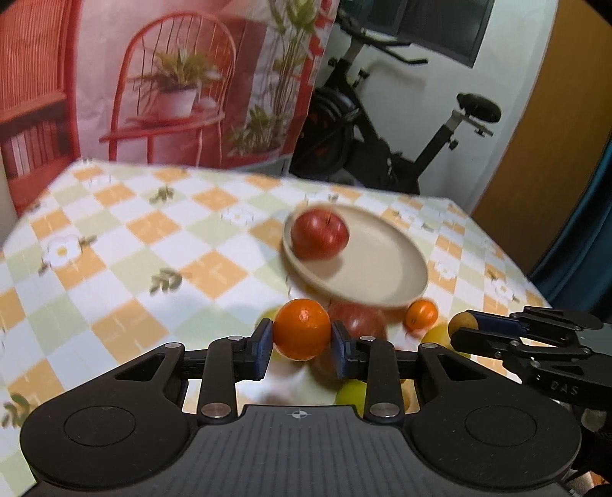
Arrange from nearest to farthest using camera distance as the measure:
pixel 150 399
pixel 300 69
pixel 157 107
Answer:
pixel 150 399, pixel 157 107, pixel 300 69

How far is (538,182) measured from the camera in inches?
26.23

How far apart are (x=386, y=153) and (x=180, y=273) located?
1113 mm

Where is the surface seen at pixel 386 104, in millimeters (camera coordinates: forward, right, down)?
(1370, 479, -855)

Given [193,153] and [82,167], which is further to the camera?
[193,153]

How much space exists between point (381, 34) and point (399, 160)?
0.822m

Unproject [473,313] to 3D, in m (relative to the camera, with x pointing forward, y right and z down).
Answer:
(0.196, 0.139, 0.044)

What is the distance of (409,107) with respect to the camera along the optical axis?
130.3cm

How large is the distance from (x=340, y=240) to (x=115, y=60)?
0.701 m

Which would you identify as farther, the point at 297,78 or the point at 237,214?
the point at 297,78

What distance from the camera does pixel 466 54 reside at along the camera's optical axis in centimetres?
103.6

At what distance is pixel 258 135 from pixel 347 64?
58.2 centimetres

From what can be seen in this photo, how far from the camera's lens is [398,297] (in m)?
0.331

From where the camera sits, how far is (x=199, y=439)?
4.8cm

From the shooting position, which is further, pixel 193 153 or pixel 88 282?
pixel 193 153

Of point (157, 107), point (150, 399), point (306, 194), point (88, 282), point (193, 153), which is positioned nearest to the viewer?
point (150, 399)

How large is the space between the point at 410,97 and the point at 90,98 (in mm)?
1444

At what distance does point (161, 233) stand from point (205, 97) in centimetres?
69.1

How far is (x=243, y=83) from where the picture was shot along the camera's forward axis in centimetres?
87.4

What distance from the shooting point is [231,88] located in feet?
2.783

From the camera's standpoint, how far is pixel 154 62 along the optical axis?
0.559 m

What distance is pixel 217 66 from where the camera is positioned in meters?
0.738

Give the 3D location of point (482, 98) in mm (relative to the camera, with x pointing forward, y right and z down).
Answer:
(812, 707, -624)
